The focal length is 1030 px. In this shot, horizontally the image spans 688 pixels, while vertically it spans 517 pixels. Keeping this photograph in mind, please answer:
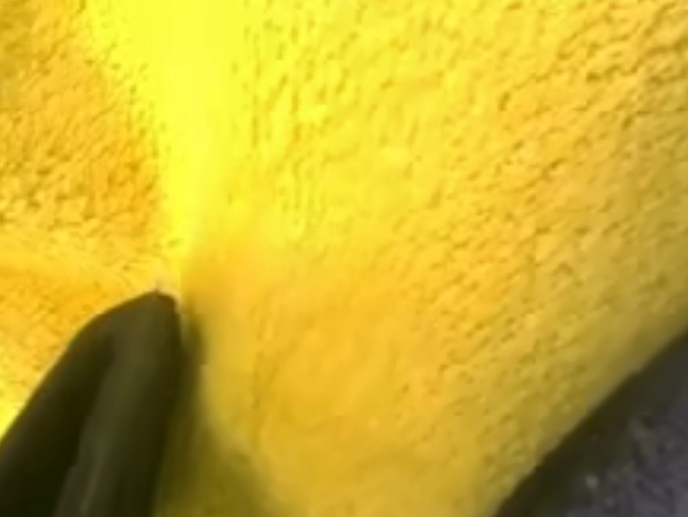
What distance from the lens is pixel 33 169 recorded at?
133 millimetres

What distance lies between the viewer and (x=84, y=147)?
0.133 metres

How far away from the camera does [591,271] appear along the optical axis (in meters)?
0.104

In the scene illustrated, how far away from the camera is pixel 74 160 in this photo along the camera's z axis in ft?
0.437

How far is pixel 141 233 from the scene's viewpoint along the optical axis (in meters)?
0.134

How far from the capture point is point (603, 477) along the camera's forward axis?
0.135m
